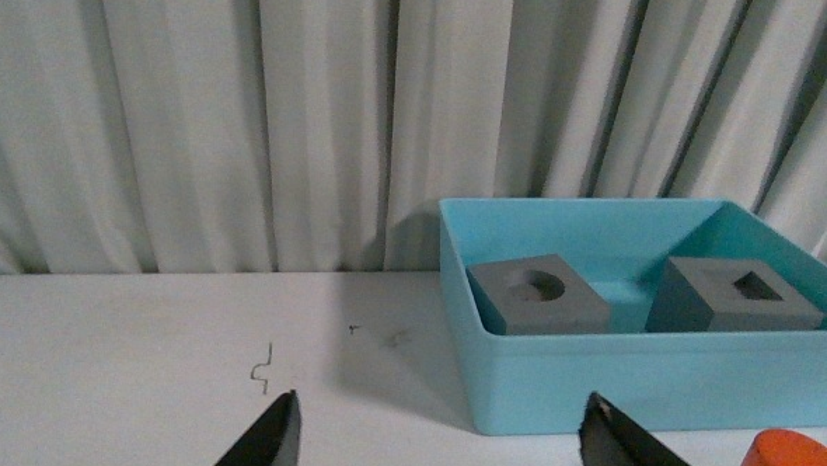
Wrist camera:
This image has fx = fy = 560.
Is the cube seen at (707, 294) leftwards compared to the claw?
No.
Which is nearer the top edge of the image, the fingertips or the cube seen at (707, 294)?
The cube seen at (707, 294).
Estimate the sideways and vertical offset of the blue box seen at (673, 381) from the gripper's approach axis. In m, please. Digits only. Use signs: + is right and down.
0.20, 0.19
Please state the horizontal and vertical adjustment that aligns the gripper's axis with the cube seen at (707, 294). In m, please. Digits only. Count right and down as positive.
0.26, 0.17
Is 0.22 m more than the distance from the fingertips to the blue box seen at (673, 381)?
No.
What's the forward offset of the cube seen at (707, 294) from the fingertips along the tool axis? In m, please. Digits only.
0.31
